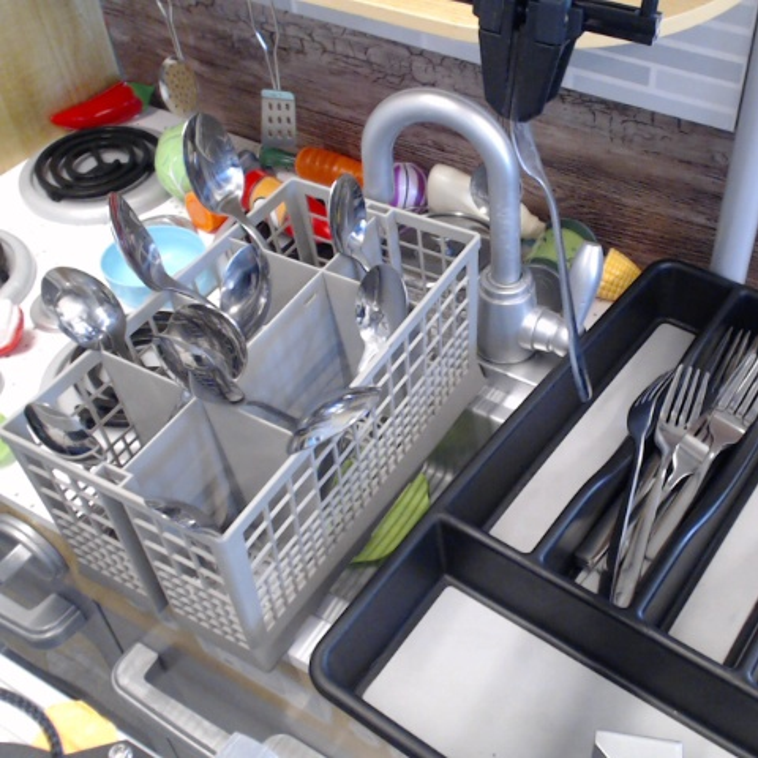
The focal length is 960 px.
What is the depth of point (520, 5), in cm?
37.6
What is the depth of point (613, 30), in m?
0.368
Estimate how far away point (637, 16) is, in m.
0.362
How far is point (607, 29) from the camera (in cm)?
36.9
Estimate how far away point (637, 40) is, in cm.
36.7
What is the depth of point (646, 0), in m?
0.360
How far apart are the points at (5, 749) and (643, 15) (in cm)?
32.0
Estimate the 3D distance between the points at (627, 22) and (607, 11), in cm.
0.9
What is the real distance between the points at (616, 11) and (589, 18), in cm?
1.1
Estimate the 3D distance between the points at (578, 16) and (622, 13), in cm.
1.8
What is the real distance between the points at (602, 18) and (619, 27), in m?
0.008
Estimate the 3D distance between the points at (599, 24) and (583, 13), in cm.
0.7
